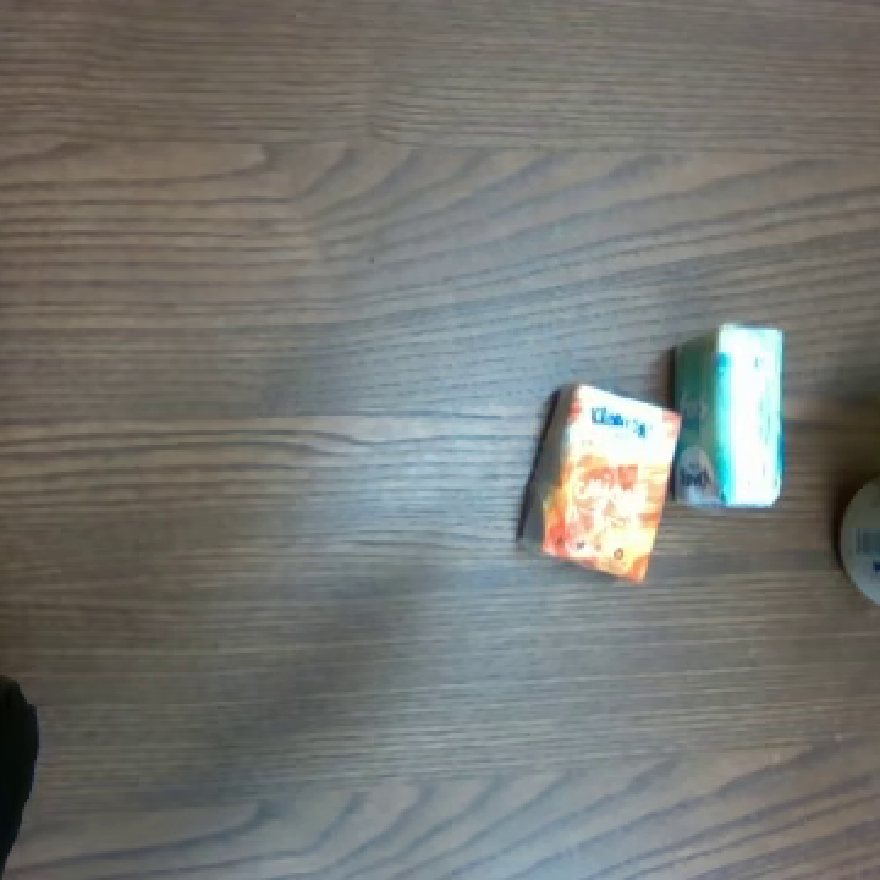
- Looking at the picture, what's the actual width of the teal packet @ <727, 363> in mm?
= 39
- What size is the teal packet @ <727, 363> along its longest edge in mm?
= 74
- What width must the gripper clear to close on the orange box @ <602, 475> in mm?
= 55
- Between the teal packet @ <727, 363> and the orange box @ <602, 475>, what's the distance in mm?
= 68
